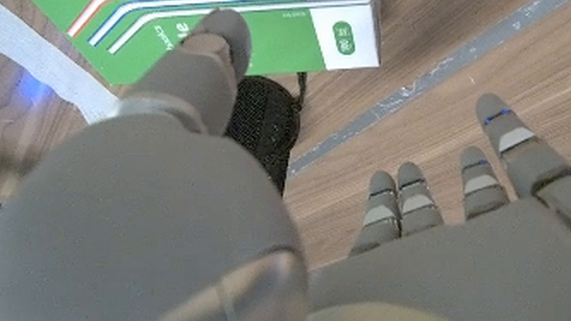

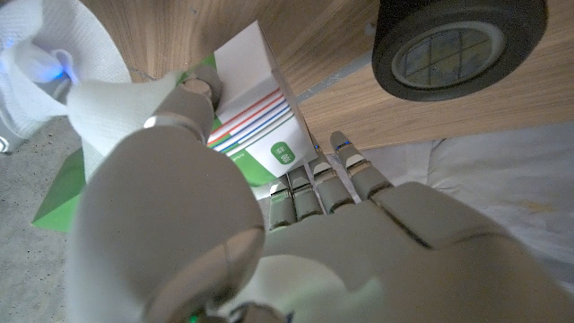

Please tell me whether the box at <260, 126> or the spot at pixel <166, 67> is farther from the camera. The spot at pixel <166, 67>, it's more distant.
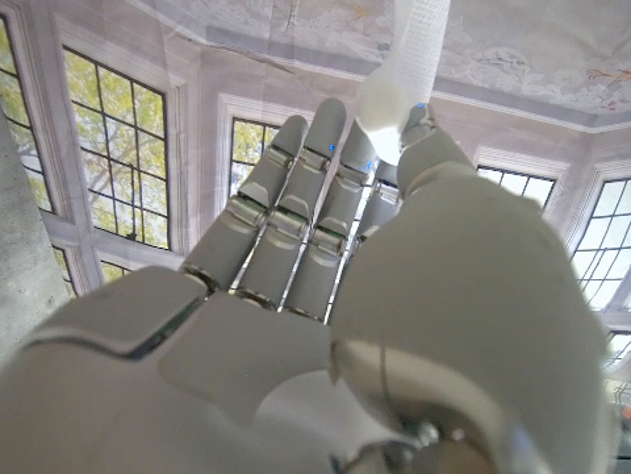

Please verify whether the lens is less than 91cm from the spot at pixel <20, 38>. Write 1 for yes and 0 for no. 1
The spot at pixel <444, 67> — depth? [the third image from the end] Maybe 30.5cm.
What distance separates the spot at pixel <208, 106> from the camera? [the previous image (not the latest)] Depth: 8.5cm.
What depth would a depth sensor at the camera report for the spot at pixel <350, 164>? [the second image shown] I'd estimate 12.3cm.
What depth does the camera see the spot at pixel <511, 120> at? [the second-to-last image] The spot at pixel <511, 120> sits about 29.8cm away.
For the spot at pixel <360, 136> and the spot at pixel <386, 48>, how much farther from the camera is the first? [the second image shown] The spot at pixel <360, 136> sits 35.1cm further back.
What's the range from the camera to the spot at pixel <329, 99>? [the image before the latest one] About 36.2cm.
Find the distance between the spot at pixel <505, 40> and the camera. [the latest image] 49.9cm from the camera.
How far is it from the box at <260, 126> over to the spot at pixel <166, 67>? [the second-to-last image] Looks like 39.6cm.
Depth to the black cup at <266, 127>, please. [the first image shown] The depth is 34.0cm.
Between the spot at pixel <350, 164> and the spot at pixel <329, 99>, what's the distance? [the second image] roughly 26.7cm
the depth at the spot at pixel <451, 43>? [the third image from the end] Close to 28.4cm.
